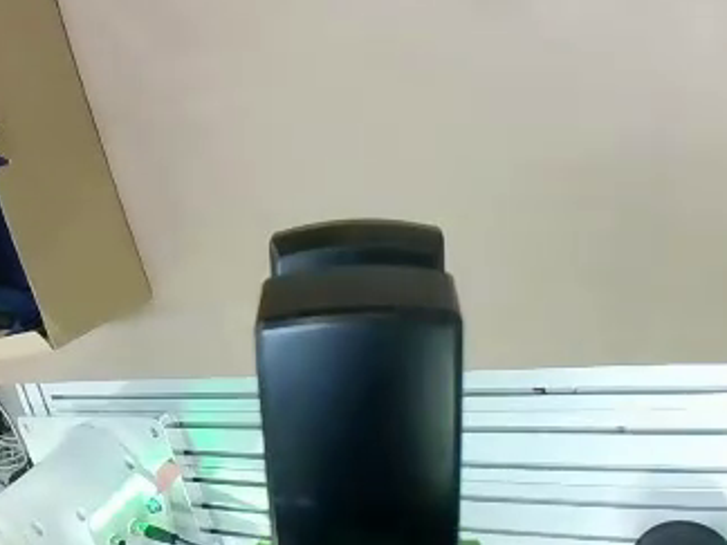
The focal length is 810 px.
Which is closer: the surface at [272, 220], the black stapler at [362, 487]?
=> the black stapler at [362, 487]
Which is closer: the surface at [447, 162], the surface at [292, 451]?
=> the surface at [292, 451]
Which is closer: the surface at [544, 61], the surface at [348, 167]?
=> the surface at [544, 61]
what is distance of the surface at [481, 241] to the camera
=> 377 mm
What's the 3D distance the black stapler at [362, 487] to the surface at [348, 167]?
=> 304 mm
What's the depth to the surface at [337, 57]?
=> 382 mm
